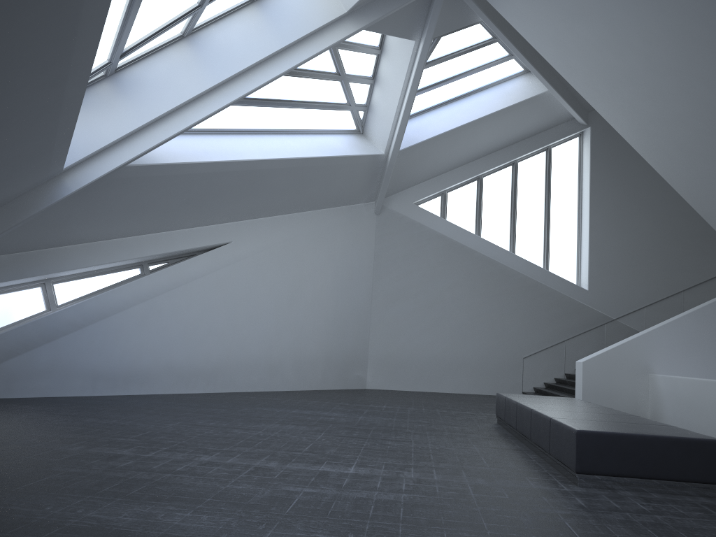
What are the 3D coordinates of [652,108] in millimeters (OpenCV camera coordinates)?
(5839, -3173, 12313)

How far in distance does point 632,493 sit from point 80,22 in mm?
6669

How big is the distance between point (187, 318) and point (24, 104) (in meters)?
8.29

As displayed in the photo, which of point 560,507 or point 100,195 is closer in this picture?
point 560,507

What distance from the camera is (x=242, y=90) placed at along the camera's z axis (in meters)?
12.0

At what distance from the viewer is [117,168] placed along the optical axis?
36.7 feet

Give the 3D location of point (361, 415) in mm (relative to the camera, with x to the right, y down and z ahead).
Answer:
(59, 2766, 11653)

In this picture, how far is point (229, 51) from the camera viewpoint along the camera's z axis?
1175cm

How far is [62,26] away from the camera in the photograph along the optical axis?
500 centimetres

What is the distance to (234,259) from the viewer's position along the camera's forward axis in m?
15.2

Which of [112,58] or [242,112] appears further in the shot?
[242,112]

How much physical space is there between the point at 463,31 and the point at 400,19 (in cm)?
393

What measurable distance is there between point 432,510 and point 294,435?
12.7 feet

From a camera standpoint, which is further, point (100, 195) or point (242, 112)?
point (242, 112)

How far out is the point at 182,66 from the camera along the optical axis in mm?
11416

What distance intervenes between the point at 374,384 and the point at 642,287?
1016cm

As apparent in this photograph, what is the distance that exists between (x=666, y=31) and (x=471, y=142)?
10.7m

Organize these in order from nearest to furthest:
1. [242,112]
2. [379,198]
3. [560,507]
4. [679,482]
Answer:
[560,507] < [679,482] < [242,112] < [379,198]

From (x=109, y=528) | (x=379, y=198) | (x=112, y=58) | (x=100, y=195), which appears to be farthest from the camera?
(x=379, y=198)

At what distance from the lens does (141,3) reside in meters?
8.82

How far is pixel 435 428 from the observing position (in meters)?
10.3

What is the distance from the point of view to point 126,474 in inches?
220

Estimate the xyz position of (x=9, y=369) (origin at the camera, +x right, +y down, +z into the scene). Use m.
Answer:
(-6.14, 1.78, 10.92)
